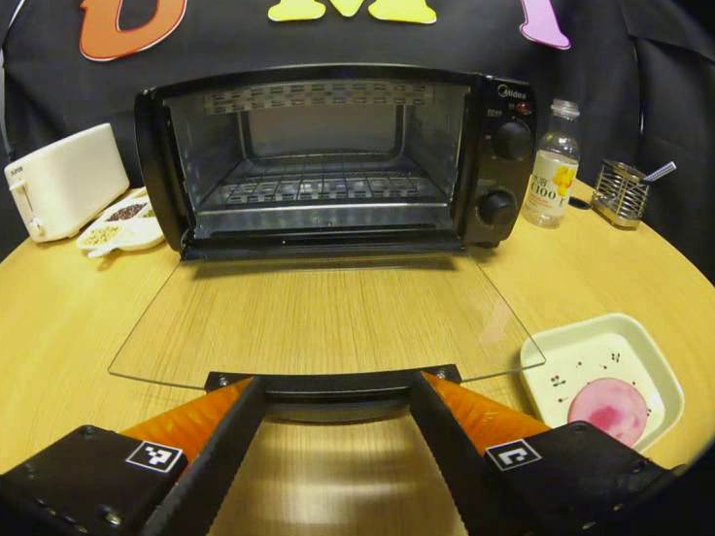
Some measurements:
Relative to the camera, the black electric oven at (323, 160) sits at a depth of 393mm.
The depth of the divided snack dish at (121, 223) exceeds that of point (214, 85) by 153mm.
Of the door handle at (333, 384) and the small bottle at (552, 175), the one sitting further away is the small bottle.
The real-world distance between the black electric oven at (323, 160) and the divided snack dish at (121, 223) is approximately 302mm.
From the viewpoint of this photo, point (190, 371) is 186mm away.
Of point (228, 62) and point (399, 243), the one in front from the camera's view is point (399, 243).
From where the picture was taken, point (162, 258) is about 296mm away.
